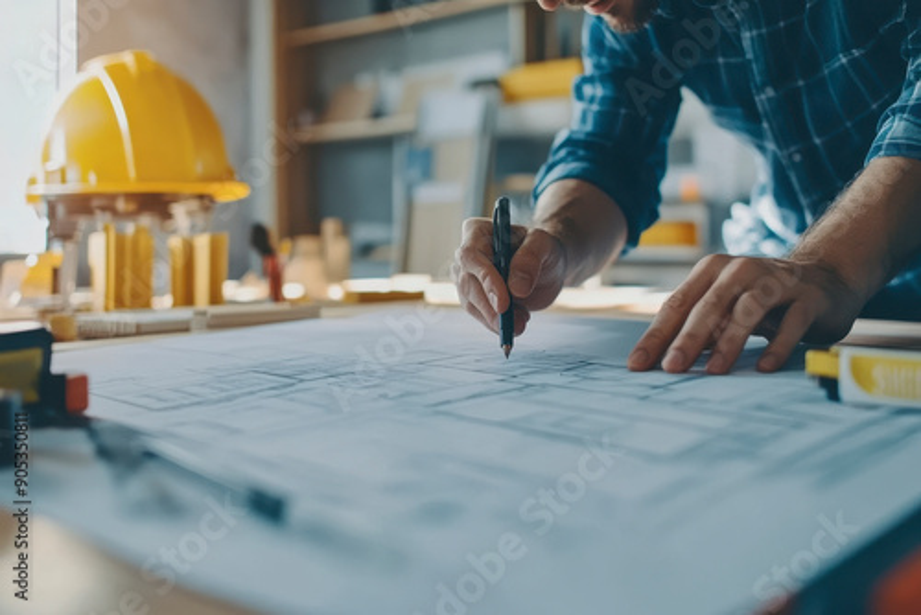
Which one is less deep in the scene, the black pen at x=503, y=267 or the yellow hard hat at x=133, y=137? The black pen.
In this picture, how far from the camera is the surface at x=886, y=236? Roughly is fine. 42 inches.
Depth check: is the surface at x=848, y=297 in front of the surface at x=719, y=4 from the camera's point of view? Yes.
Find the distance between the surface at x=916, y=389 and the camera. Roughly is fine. 34 inches.
